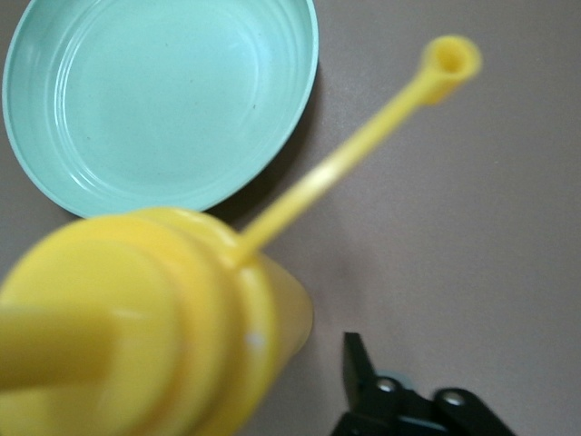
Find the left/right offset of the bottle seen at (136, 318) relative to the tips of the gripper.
Left: 16 millimeters.
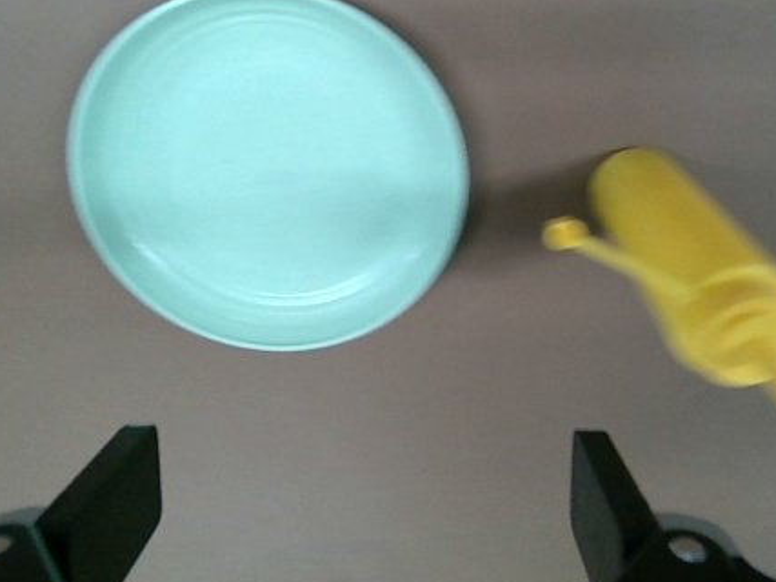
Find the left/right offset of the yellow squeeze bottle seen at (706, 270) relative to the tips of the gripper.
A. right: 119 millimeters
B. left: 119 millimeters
A
